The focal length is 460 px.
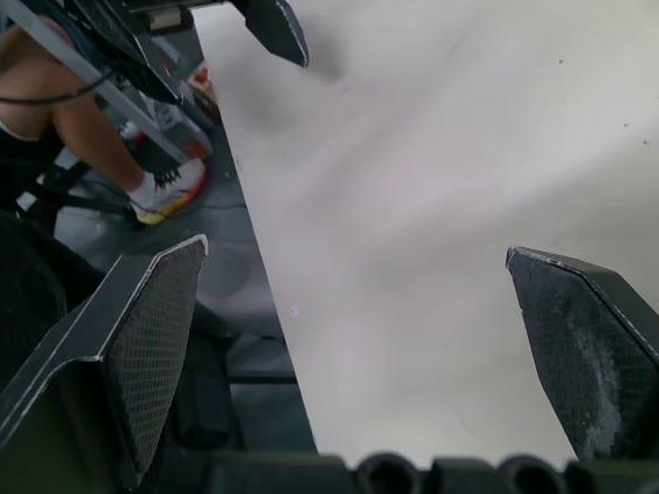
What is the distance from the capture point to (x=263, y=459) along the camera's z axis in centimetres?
4.9

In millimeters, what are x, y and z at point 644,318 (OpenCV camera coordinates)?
(47, 11, 68)

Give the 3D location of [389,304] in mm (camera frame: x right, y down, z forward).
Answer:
(23, 22, 174)

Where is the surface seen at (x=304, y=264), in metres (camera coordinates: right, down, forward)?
(-0.011, 0.008, 0.203)

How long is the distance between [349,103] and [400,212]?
7.4 cm

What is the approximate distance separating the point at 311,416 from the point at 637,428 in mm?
126

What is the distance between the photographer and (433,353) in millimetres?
158

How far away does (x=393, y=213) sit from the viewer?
19.0 centimetres

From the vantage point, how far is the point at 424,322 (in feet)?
0.539

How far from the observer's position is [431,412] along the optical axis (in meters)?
0.150

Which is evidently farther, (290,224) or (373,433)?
(290,224)

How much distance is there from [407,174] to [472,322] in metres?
0.071

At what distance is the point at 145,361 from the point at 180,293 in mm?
20

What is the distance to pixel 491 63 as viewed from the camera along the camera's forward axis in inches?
7.68

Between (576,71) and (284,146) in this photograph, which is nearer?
(576,71)

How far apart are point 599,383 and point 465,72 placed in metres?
0.163

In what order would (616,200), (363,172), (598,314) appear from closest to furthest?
1. (598,314)
2. (616,200)
3. (363,172)

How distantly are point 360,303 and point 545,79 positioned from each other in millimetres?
117

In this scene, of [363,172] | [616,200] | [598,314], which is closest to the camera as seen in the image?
[598,314]

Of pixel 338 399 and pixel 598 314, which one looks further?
pixel 338 399

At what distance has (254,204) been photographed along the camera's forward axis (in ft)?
0.768

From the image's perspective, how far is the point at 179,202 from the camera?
1.295 m

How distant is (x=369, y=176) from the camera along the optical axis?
0.670 ft
